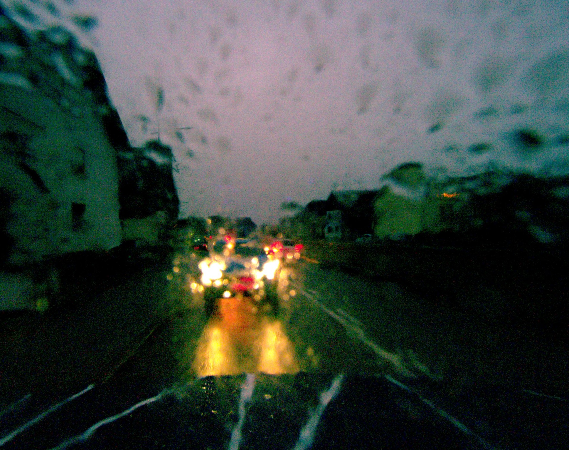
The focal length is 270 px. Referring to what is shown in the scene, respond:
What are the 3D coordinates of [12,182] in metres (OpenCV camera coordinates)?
(-7.73, -1.23, 6.80)

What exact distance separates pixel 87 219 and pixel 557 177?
122 feet

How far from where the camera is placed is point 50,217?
10048 mm

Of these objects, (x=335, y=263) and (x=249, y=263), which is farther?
(x=335, y=263)

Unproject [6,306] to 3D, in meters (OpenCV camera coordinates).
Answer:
(-4.78, 1.40, 3.99)

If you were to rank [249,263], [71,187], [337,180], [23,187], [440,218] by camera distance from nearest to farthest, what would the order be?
[249,263] < [23,187] < [71,187] < [440,218] < [337,180]

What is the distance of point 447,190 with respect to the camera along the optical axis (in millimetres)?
34365

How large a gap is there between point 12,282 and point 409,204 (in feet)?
128

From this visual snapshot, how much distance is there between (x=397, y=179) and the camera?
38520 mm

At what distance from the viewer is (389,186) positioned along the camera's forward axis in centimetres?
4087

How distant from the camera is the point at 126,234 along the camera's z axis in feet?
76.7

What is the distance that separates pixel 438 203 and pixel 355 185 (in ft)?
77.5

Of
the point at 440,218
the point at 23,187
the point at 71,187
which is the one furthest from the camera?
the point at 440,218

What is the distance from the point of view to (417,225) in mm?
35789

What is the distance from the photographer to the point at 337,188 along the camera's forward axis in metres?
59.1

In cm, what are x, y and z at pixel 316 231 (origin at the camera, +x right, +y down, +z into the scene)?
(757, 182, 6688)

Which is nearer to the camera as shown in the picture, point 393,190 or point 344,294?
point 344,294

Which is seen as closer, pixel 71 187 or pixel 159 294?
pixel 159 294

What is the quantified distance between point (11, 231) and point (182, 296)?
5.13 meters

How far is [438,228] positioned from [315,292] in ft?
103

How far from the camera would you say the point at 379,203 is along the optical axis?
140ft

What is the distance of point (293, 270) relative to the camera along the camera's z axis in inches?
549

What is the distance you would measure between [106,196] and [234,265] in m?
12.7
